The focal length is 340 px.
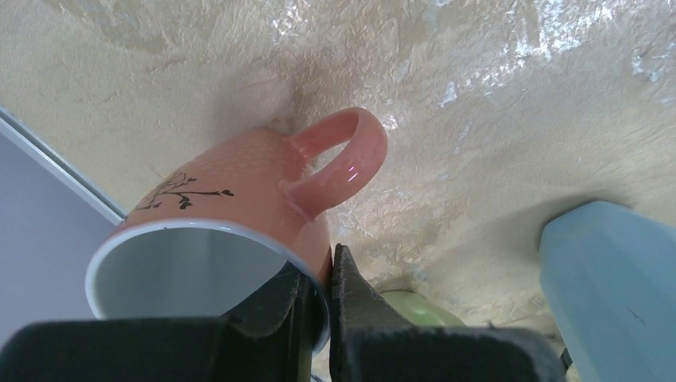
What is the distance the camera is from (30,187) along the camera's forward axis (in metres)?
0.237

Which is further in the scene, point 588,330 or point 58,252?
point 58,252

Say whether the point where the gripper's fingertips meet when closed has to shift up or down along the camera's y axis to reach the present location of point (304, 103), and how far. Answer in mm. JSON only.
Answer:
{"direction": "up", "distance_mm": 71}

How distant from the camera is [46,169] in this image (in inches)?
9.04

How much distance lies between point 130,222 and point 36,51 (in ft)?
0.435

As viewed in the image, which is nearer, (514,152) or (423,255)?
(514,152)

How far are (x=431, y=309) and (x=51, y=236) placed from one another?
0.904 feet

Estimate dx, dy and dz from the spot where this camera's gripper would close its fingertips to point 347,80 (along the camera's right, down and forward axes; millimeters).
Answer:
(10, -81, 22)

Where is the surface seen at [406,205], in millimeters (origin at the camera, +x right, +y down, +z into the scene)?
(40, 7, 217)

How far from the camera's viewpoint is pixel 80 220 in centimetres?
25.8

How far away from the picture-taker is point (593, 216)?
0.647 ft

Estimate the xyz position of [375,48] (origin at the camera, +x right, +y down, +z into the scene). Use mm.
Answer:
(15, -68, 160)

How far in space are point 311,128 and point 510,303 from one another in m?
0.228

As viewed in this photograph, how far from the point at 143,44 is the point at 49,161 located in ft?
0.410

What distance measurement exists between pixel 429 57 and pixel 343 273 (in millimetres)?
114

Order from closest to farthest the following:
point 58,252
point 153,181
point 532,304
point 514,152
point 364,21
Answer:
point 364,21, point 514,152, point 153,181, point 58,252, point 532,304

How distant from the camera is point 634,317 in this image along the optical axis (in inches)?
5.88

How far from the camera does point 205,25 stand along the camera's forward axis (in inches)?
6.14

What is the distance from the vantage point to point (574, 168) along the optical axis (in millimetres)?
196

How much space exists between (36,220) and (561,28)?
1.097ft

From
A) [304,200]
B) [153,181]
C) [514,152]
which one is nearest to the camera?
[304,200]

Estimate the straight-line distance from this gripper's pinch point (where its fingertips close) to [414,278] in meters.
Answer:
0.135

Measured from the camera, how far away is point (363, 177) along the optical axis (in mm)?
111

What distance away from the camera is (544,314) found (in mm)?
285

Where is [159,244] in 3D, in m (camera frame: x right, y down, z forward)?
(-0.078, 0.021, 0.144)

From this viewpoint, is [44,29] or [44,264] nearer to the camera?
[44,29]

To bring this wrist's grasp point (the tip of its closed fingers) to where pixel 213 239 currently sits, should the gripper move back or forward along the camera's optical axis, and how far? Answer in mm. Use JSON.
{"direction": "forward", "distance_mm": 18}
